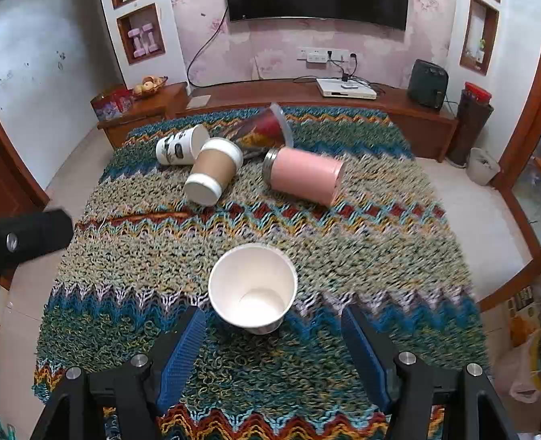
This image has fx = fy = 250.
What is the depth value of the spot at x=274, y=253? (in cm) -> Approximately 21.2 cm.
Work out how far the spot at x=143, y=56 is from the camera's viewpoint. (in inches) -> Approximately 47.8 in.
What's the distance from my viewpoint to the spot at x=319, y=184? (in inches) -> Approximately 12.3 in.
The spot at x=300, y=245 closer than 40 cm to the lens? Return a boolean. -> True
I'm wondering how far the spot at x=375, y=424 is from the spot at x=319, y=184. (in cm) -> Approximately 29.1 cm.
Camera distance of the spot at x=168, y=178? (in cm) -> Approximately 42.3 cm.
